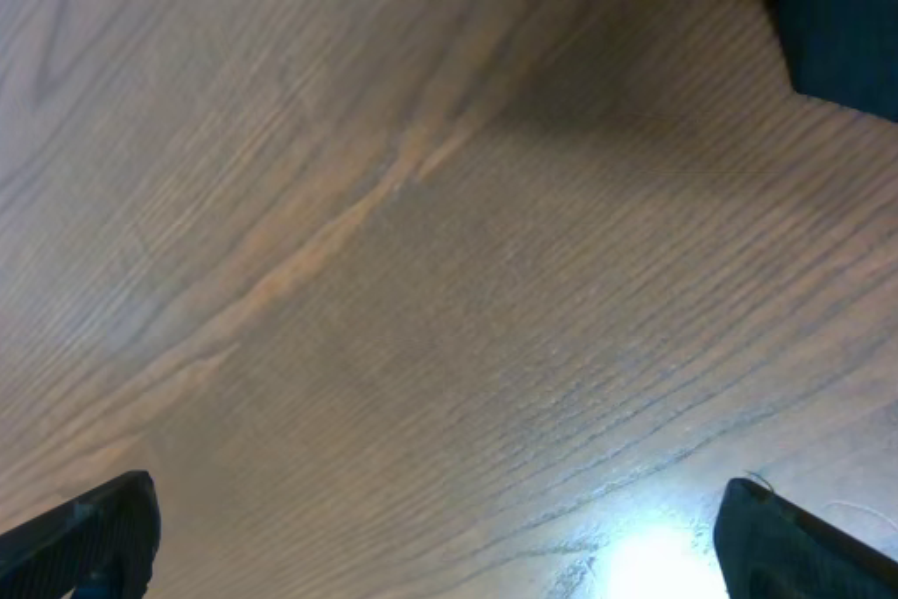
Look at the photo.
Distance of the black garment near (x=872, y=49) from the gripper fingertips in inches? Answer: around 8.2 inches
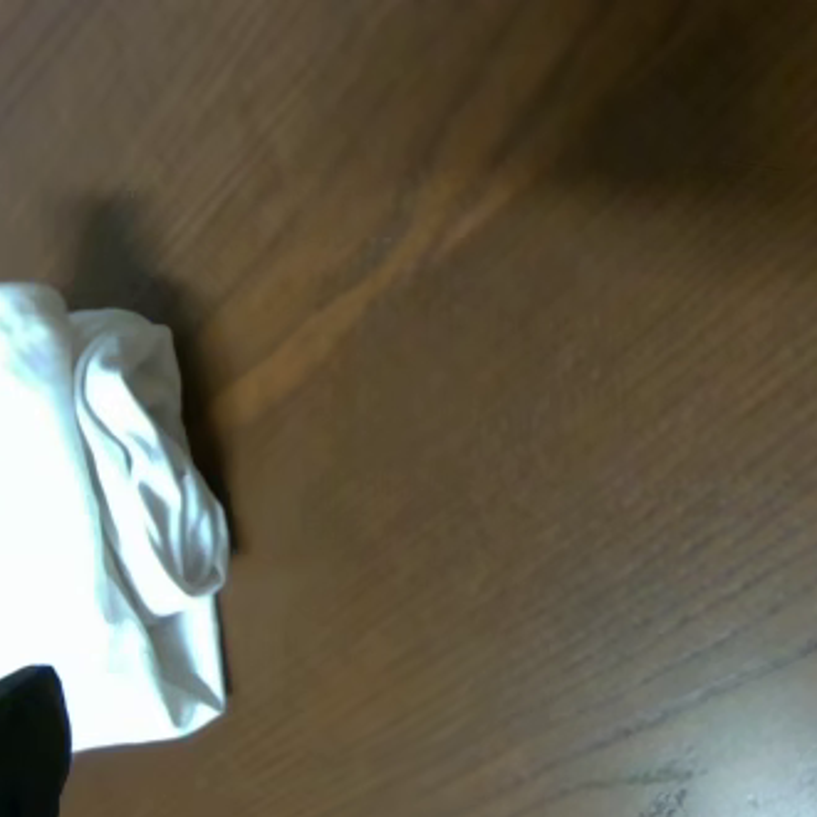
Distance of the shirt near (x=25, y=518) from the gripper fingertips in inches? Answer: around 9.1 inches
